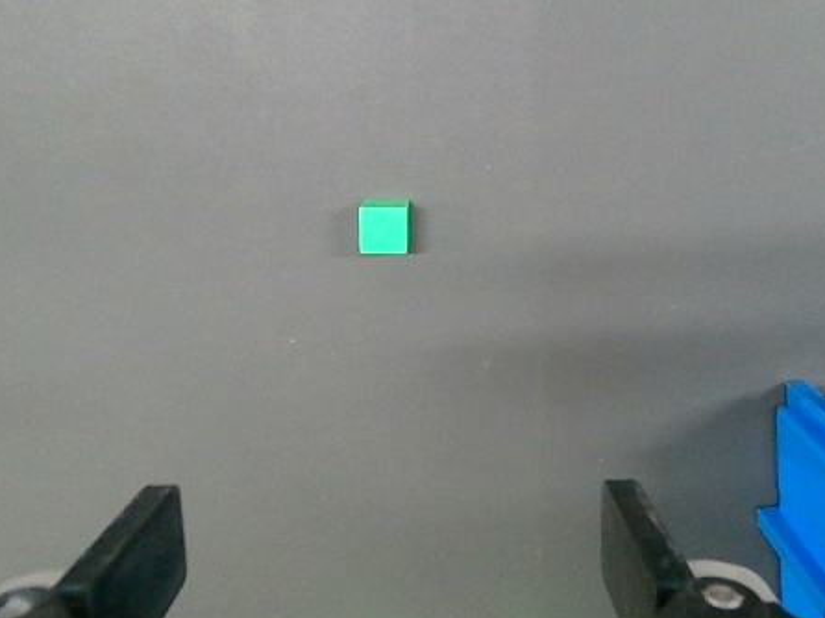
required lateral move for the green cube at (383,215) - left
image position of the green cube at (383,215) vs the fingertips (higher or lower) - higher
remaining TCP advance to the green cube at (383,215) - 36.7 centimeters
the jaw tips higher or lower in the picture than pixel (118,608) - higher
